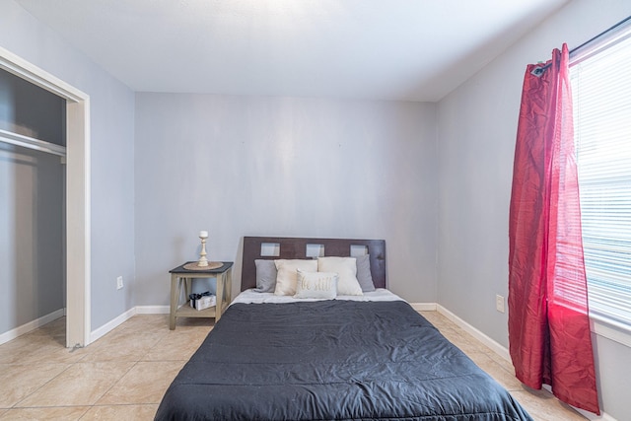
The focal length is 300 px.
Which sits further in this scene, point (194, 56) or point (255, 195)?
point (255, 195)

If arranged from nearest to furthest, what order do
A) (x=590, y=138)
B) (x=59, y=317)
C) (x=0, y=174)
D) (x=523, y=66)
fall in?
(x=590, y=138) → (x=523, y=66) → (x=0, y=174) → (x=59, y=317)

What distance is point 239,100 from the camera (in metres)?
3.40

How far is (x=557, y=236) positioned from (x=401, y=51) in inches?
69.8

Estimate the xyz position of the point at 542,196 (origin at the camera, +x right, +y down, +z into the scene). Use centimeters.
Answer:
(141, -9, 183)

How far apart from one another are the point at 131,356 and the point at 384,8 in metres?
3.19

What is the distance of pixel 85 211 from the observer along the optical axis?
2.56 m

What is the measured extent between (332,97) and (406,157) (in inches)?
43.8

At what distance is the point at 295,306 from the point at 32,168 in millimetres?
2973

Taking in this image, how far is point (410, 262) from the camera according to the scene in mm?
3484

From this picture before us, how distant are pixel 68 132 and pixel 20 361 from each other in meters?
1.86

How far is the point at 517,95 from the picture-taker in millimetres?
2254

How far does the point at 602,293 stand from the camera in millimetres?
1665

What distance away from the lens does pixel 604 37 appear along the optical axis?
1629mm

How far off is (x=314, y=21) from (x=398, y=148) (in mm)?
1835

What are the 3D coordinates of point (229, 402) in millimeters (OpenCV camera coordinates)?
(-367, 819, 1261)

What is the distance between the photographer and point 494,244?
251 cm

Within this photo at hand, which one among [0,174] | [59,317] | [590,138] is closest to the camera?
[590,138]

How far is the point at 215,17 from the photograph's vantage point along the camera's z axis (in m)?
2.03

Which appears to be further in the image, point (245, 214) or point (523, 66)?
point (245, 214)

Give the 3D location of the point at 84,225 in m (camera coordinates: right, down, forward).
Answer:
(-1.99, 0.13, 2.55)

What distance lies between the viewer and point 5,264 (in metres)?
2.71

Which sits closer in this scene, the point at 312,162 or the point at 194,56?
the point at 194,56
